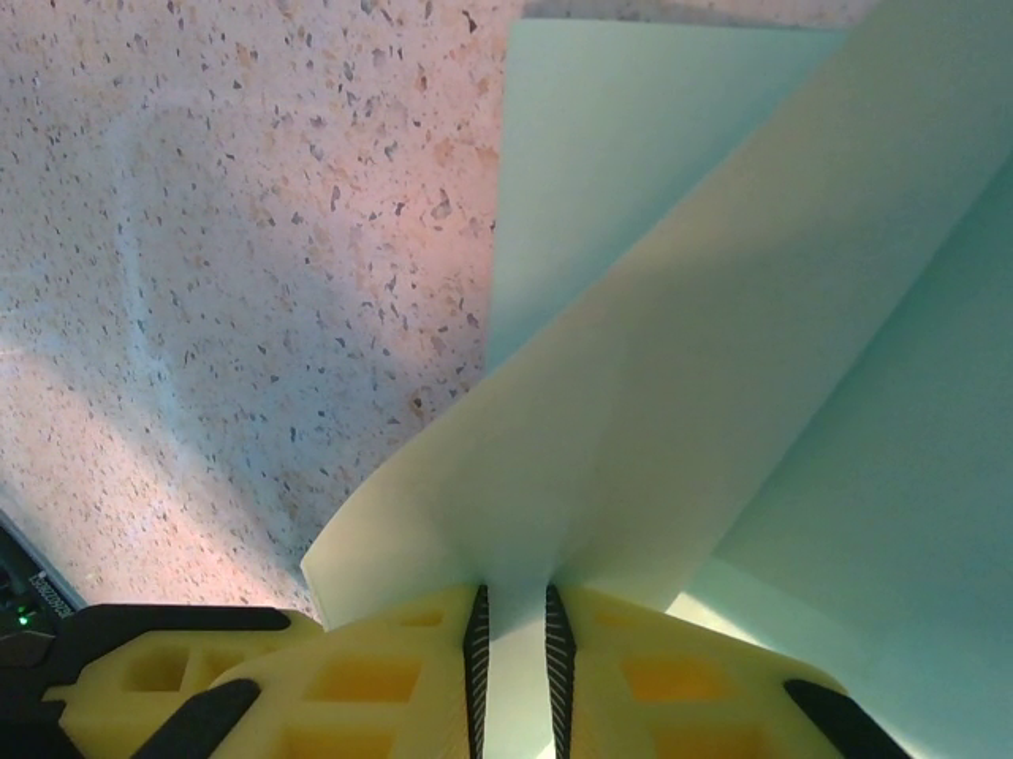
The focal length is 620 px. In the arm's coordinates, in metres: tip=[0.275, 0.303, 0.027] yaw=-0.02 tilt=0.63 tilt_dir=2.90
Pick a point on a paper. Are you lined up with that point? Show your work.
Paper: at (603, 459)
Where the gripper would land if it went straight down: (518, 615)
Error right in the picture ~ 0.010 m
Error up in the picture ~ 0.026 m
Picture right, in the arm's axes = (cos(yaw), sin(yaw)) = (cos(-0.02), sin(-0.02)) = (1.000, -0.020)
Picture up, in the arm's axes = (-sin(yaw), cos(yaw)) = (0.020, 1.000)
Move = error right * picture right + error up * picture up = 0.010 * (1.000, -0.020) + 0.026 * (0.020, 1.000) = (0.011, 0.026) m
New position = tip + move = (0.275, 0.303) + (0.011, 0.026) = (0.286, 0.329) m
Distance to move = sqrt(0.011**2 + 0.026**2) = 0.028 m
Lined up (within 0.02 m)? 0.028 >= 0.02, so no
